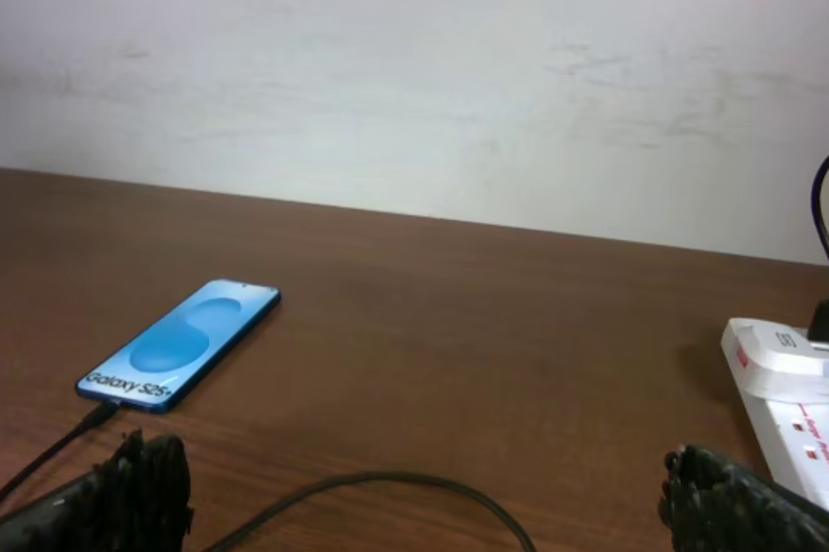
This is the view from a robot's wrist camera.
the phone at x=150, y=373 horizontal offset from tool tip = left 8 inches
TCP approach offset of the phone at x=150, y=373 = 9 inches
the white adapter at x=800, y=376 lateral offset from jaws = right 9 inches
approach-axis distance from the gripper tips to the white adapter at x=800, y=376 = 8 inches
